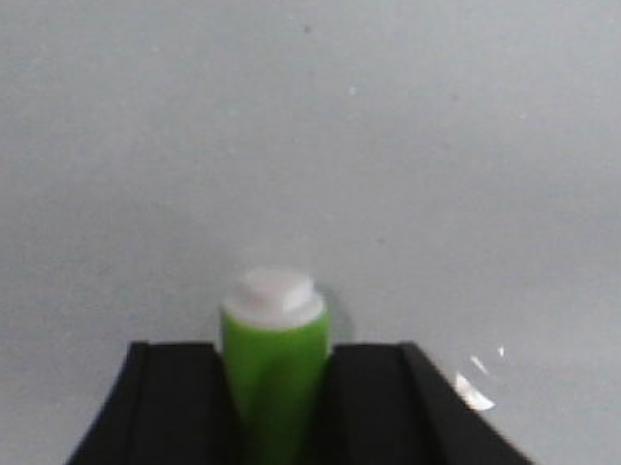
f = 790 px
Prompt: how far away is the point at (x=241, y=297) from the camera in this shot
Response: That's 10.9 centimeters.

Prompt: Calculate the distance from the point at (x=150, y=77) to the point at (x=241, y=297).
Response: About 3.6 centimeters apart.

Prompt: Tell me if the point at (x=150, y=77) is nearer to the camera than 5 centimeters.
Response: no

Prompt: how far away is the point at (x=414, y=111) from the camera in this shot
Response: 11.8 centimeters from the camera.

